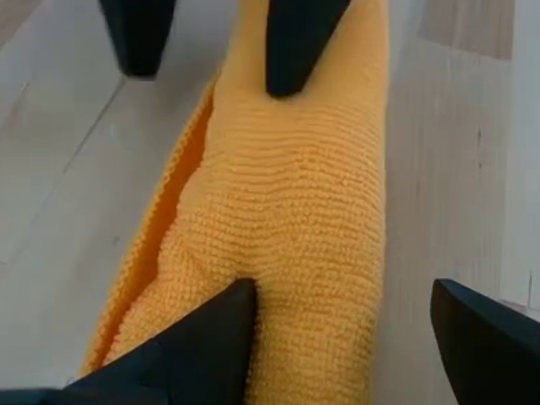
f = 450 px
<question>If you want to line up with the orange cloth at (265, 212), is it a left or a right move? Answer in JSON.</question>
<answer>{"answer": "left"}</answer>
